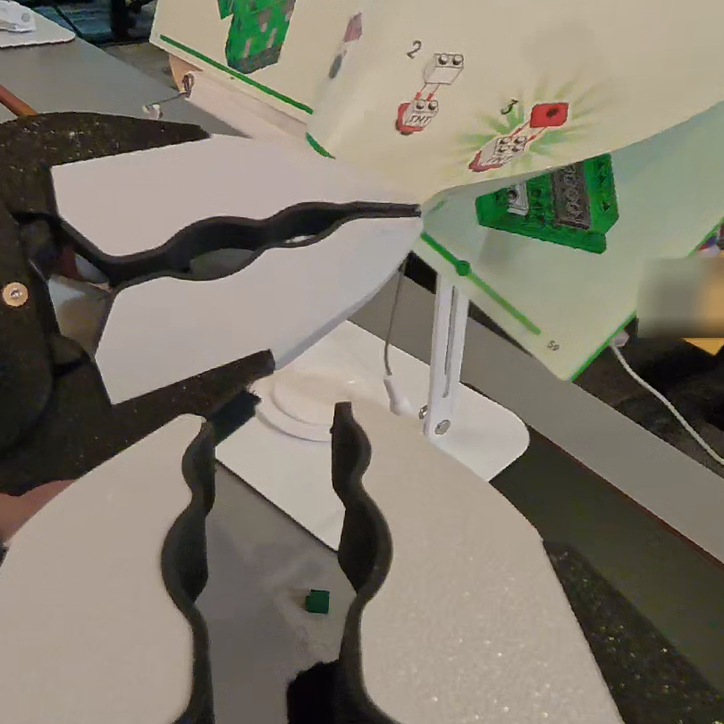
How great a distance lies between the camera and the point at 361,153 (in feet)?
0.86

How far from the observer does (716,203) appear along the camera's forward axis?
9.00 inches

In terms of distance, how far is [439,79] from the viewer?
257mm

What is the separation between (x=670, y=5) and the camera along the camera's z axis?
225 millimetres

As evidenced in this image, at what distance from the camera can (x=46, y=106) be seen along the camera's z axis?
732 millimetres

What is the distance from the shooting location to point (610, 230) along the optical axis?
245 millimetres

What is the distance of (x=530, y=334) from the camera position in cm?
26.1

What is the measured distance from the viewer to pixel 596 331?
0.811 ft
